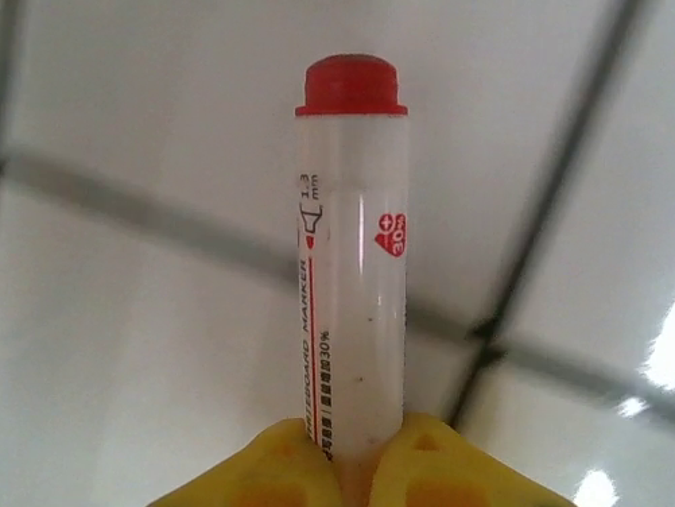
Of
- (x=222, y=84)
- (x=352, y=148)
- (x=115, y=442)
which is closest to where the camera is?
(x=352, y=148)

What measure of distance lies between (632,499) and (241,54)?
0.103m

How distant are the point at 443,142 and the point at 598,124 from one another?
0.024 meters

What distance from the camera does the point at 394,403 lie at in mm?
80

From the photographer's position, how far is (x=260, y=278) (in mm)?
98

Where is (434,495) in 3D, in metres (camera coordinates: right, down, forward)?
(0.013, 0.032, 0.071)

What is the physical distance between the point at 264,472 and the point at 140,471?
0.053 meters

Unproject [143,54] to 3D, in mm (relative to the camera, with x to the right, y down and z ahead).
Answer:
(-34, -35, 94)

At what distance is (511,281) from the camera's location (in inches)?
3.49

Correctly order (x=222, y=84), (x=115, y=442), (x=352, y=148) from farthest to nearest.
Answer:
(x=115, y=442) > (x=222, y=84) > (x=352, y=148)

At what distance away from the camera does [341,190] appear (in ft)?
0.229

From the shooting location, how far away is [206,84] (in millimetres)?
93

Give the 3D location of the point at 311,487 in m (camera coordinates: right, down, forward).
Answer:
(-0.003, 0.031, 0.070)

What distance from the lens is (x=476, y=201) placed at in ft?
0.286

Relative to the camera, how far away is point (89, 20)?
0.311 ft

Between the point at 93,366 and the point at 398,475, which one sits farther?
the point at 93,366

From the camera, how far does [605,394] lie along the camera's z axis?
3.51 inches

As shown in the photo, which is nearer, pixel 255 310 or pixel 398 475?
pixel 398 475

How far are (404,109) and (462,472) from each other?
5.0 centimetres

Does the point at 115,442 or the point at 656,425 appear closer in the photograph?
the point at 656,425

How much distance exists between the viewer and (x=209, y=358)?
0.104 meters

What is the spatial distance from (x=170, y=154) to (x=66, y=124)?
22 mm

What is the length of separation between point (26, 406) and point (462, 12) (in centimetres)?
11.7
